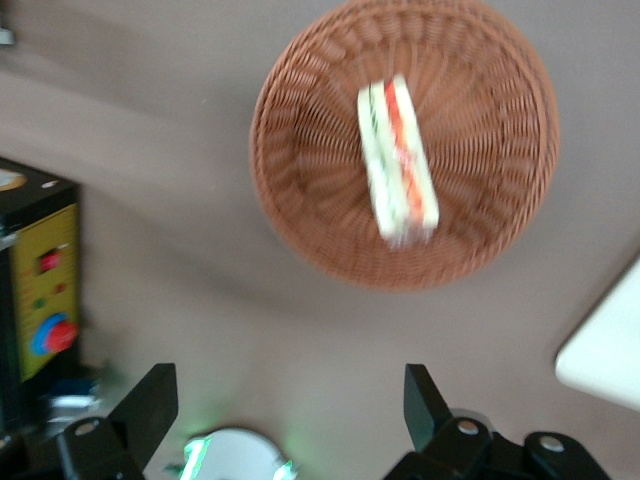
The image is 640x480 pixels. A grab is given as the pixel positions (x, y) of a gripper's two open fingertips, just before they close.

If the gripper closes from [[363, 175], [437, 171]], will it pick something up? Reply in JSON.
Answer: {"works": true}

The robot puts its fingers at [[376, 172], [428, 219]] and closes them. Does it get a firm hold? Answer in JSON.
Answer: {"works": false, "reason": "finger_hits_object"}

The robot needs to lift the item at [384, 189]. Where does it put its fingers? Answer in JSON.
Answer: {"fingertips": [[356, 173], [436, 153]]}

